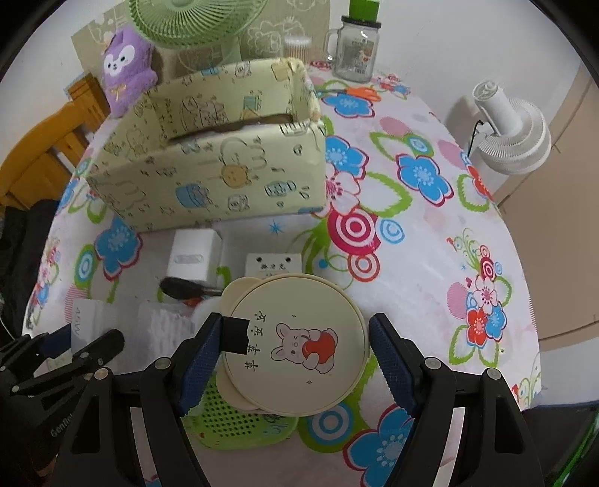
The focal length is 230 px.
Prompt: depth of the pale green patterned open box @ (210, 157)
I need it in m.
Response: about 0.134 meters

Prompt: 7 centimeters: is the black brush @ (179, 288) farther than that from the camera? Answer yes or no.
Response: yes

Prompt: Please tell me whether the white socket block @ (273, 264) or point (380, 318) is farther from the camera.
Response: the white socket block @ (273, 264)

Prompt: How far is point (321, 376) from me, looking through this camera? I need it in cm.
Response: about 9.9 centimeters

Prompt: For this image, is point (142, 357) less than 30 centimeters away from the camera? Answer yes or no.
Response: yes

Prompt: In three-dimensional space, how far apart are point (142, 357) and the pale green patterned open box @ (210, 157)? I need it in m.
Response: about 0.181 meters

